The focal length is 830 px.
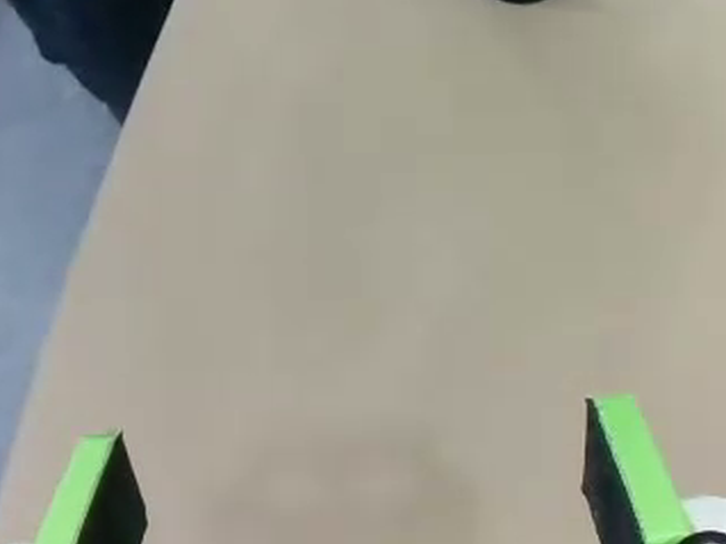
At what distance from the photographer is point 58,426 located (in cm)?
54.8

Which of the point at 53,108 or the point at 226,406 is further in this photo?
the point at 53,108

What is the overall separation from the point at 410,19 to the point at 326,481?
0.33m

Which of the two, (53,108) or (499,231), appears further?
(53,108)

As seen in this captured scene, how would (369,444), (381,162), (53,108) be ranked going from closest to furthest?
(369,444) → (381,162) → (53,108)

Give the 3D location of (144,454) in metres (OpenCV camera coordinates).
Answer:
(-0.147, 0.125, 0.539)

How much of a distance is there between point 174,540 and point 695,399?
0.35 m

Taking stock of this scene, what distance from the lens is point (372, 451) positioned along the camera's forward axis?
52.4 centimetres

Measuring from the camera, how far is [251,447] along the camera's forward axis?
0.53 meters

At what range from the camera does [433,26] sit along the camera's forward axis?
583 mm

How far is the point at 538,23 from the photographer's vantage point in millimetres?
576

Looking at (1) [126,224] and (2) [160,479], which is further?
(1) [126,224]

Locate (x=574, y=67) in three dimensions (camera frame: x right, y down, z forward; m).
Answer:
(0.152, -0.145, 0.566)

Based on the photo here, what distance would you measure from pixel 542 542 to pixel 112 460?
420 millimetres

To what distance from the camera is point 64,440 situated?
1.790 ft

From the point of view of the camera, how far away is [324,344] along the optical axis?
1.779 feet

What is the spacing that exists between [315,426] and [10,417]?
1.20 metres

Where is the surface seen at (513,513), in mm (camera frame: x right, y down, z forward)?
(95, 154, 507)

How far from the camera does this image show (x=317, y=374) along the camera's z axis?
0.54 m

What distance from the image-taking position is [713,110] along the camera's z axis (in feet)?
1.80

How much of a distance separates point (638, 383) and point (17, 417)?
4.366 feet

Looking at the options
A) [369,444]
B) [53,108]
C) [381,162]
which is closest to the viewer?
[369,444]

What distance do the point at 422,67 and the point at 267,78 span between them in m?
0.11
